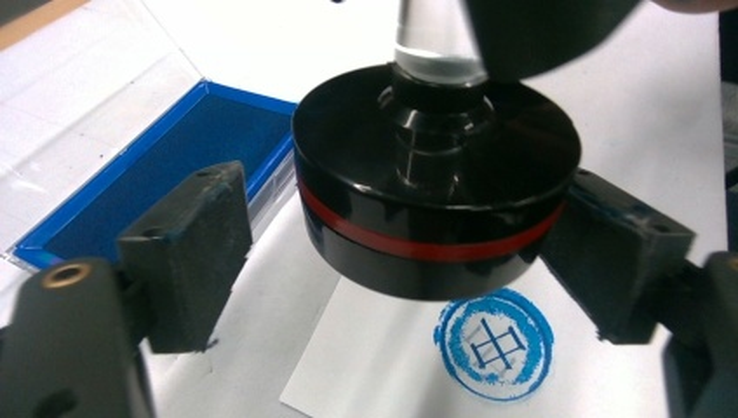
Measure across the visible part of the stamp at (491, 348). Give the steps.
Real size ≈ 4.3 cm
Opposite edges: (445, 360), (553, 333)
Apparent size = √((553 − 445)² + (360 − 333)²) = 111 px
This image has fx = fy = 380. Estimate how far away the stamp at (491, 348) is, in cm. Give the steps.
Distance = focal length × real size / apparent size = 380 × 4.3 / 111 = 14.7 cm
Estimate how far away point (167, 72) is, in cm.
27.2
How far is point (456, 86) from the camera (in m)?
0.069
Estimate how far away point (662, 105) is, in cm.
21.4
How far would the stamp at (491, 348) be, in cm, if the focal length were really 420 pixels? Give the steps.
Distance = focal length × real size / apparent size = 420 × 4.3 / 111 = 16.3 cm
